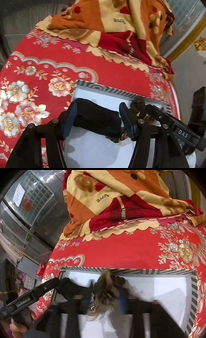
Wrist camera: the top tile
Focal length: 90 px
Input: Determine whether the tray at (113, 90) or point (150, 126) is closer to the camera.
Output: point (150, 126)
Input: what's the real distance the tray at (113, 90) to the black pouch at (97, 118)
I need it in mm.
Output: 71
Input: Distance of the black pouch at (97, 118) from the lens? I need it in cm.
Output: 13.9
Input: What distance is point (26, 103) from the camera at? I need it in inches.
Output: 4.9
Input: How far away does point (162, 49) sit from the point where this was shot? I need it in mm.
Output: 617
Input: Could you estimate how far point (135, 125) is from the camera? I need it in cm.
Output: 7.4
